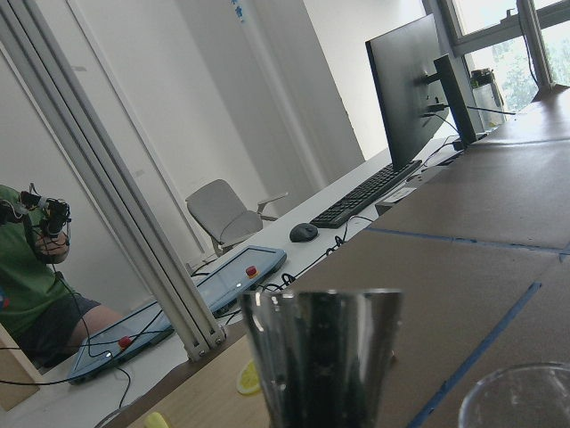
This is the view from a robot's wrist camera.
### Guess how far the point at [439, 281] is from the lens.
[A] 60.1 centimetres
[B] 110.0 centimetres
A

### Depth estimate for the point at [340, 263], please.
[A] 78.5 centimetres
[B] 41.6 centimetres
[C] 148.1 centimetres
A

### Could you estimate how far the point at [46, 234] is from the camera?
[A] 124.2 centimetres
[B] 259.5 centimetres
A

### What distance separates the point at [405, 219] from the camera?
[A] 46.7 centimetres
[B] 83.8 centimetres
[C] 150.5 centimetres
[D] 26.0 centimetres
B

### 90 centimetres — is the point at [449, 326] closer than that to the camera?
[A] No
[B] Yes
B

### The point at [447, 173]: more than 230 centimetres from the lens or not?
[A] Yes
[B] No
B

